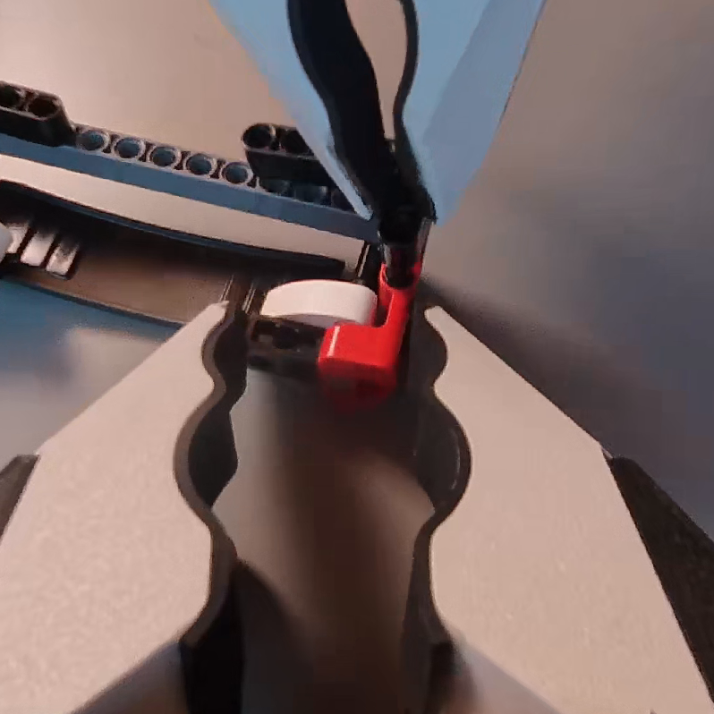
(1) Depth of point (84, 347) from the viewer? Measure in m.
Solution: 0.161 m from the camera.
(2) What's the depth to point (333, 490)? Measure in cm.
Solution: About 14.9 cm from the camera.
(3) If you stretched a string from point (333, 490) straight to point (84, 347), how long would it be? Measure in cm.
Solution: About 6.5 cm.
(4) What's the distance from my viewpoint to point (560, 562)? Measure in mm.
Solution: It's about 80 mm away.
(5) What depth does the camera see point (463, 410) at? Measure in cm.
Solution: Approximately 10.4 cm.
